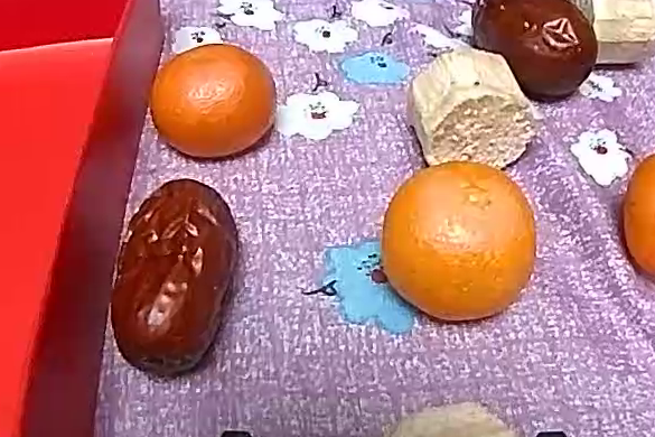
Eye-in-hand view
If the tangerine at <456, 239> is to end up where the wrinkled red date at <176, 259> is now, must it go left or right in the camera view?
left
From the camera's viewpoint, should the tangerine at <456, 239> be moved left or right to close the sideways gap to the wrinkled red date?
left
